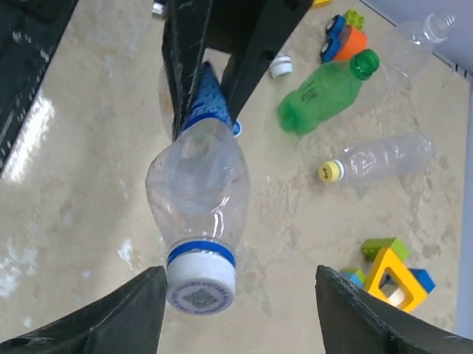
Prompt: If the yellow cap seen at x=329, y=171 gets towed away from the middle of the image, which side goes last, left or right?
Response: left

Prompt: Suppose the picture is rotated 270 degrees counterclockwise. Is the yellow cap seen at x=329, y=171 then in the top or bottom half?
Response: bottom

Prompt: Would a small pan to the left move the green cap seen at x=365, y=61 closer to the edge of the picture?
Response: yes

